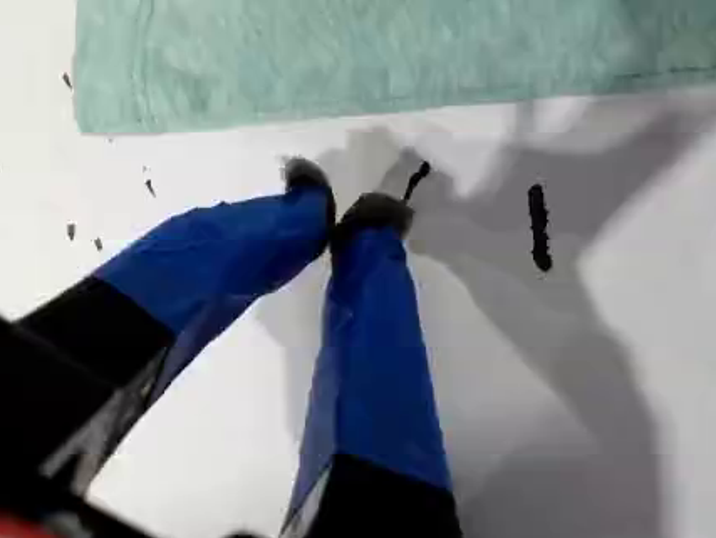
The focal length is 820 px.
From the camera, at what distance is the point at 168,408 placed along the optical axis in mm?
233

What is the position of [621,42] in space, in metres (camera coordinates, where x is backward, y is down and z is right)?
(-0.153, -0.041, 0.048)

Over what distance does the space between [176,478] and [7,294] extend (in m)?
0.080

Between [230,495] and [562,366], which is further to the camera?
[230,495]

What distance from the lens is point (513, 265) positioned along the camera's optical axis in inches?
6.86

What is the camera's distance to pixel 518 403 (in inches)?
7.14

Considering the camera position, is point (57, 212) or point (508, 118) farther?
point (57, 212)

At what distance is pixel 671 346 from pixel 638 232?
0.077ft

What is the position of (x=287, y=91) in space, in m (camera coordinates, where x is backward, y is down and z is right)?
(-0.189, -0.041, -0.016)

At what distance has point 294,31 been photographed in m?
0.184

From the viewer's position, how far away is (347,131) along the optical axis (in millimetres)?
186

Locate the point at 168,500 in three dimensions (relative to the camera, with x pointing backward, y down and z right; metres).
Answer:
(-0.242, 0.069, -0.056)

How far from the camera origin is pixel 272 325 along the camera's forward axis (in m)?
0.208

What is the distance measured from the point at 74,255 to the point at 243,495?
0.084 meters

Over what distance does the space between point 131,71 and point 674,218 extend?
0.134 meters

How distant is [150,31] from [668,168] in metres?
0.125

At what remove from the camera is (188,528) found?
241mm

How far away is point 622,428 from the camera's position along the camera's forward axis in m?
0.171

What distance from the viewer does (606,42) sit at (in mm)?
154

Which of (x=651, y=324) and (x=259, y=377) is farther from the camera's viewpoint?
(x=259, y=377)

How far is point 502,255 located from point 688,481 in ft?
0.194
